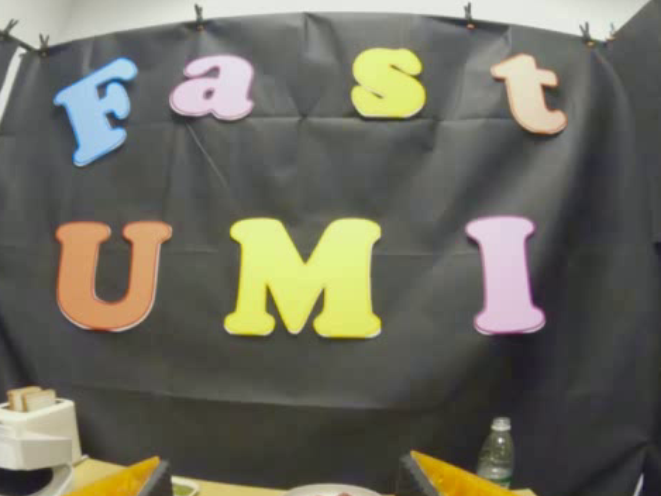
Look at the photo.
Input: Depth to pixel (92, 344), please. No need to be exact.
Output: 944 mm
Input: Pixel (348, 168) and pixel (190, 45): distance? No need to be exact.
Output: 617 mm
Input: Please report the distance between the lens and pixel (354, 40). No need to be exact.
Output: 1131 mm
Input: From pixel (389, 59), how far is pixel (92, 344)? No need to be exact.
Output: 1116 mm
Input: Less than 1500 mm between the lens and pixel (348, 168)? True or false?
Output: true
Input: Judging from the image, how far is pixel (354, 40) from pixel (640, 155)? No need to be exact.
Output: 854 mm
